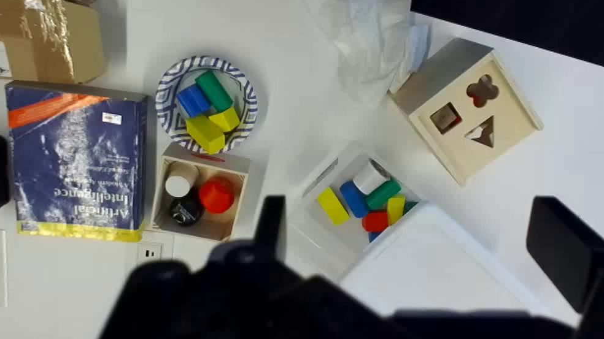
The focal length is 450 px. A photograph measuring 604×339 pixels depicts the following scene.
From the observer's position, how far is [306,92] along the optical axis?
2.331ft

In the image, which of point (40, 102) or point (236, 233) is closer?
point (40, 102)

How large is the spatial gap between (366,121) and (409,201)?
165 mm

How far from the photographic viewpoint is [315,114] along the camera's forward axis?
72.5cm

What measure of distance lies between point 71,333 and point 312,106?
61.9 cm

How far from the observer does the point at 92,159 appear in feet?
2.224

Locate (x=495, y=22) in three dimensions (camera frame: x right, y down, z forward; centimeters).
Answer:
(67.9, -51.6, 154.7)

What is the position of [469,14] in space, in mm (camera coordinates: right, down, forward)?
(581, -540, 1531)

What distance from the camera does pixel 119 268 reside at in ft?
2.669

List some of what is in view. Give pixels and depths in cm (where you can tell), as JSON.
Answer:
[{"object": "pale wooden shape-sorter cube", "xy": [466, 111], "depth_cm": 61.2}, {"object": "clear plastic bin", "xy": [318, 233]}]

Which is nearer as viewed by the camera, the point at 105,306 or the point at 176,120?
the point at 176,120

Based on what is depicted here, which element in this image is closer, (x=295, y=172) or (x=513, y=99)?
(x=513, y=99)

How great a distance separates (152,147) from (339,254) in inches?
14.48

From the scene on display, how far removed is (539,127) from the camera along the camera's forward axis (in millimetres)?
620

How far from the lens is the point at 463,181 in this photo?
638mm

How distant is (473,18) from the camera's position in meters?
1.537

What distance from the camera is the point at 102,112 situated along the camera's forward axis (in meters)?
0.653

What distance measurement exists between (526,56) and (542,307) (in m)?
0.412
